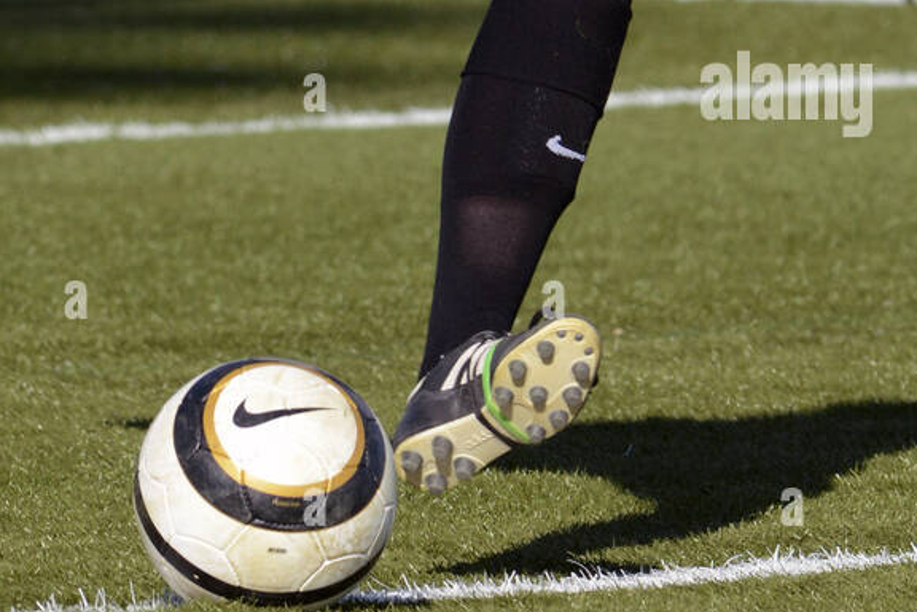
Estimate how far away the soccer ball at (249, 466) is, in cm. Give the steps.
Endpoints: (133, 481), (396, 481)
True size ≈ 26.5 cm
Size in pixels = 396 − 133 = 263 px
Focal length ≈ 6450 px
Distance = focal length × true size / size in pixels = 6450 × 26.5 / 263 = 649.9 cm
